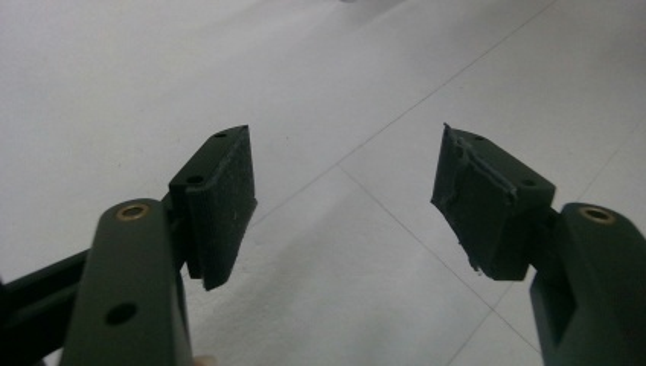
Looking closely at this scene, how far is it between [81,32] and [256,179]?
16.1cm

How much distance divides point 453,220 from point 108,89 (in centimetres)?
19.0

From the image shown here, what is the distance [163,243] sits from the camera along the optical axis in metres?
0.07

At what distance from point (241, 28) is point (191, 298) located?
0.17 meters

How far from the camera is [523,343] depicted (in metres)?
0.12

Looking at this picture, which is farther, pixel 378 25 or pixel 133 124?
pixel 378 25

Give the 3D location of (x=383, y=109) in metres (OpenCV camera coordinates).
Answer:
(0.034, -0.041, 0.184)

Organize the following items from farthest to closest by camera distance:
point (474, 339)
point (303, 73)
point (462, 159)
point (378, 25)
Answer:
point (378, 25)
point (303, 73)
point (474, 339)
point (462, 159)

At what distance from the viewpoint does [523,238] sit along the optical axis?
80 millimetres

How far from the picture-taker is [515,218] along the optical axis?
0.254 ft

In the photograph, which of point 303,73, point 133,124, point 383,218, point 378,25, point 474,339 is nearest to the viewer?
point 474,339

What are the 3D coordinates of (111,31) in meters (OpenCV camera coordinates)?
(-0.134, -0.097, 0.210)

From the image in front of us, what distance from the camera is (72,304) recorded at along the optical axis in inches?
2.58

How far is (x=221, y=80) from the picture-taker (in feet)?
0.63

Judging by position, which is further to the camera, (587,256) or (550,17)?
(550,17)

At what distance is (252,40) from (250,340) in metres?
0.17

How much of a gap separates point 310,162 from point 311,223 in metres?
0.03

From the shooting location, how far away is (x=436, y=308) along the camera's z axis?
5.13 inches

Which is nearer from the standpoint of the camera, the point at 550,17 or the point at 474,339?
the point at 474,339

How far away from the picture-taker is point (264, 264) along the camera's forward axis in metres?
0.14

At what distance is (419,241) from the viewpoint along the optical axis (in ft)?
0.47

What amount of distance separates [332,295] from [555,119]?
157 millimetres

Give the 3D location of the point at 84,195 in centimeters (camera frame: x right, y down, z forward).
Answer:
(-10.8, 0.6, 14.8)
